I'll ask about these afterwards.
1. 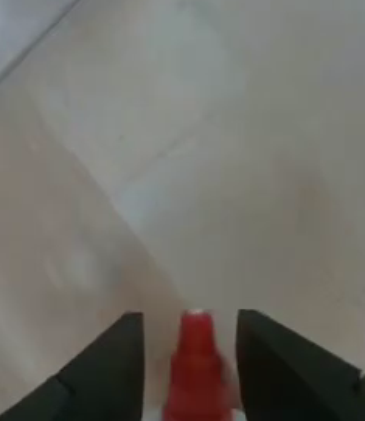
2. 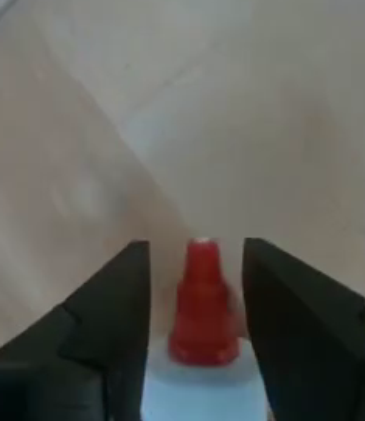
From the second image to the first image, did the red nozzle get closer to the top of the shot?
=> no
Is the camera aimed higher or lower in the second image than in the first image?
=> lower
